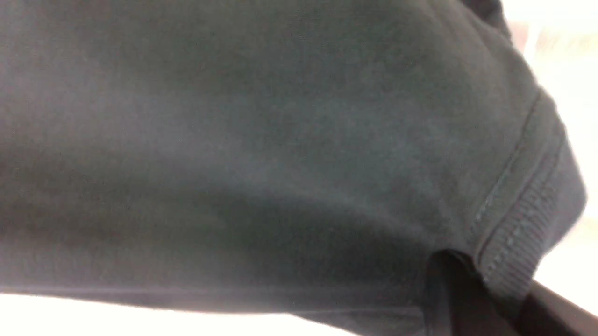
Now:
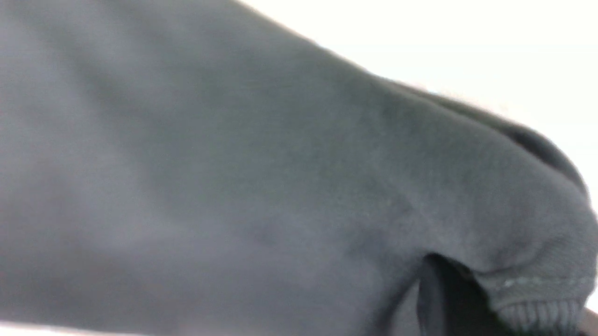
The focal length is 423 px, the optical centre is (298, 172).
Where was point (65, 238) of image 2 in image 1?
out of view
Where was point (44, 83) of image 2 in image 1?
out of view
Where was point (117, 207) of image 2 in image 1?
out of view
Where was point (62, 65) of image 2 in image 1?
out of view
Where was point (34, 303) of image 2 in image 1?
out of view
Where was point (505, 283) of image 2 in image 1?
on the gripper
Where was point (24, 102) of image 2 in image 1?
out of view
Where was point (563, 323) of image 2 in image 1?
on the gripper
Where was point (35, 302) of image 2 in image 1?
out of view
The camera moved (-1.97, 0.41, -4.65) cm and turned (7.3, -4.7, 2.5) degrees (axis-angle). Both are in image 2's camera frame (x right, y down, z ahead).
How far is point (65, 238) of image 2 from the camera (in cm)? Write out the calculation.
Match in image 1: out of view, so can't triangulate
Depth by eye ≈ 19.4 cm
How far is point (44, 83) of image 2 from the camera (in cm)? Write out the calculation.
Match in image 1: out of view, so can't triangulate
Depth by eye ≈ 18.7 cm
